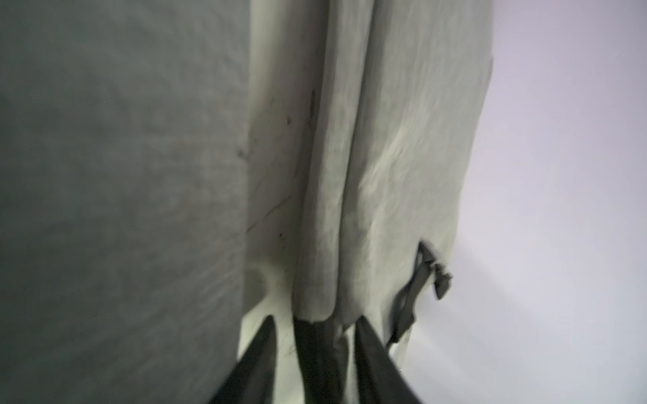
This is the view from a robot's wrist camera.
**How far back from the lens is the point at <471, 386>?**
about 56.2 centimetres

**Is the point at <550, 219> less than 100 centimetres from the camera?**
yes

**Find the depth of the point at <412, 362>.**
about 64.1 centimetres

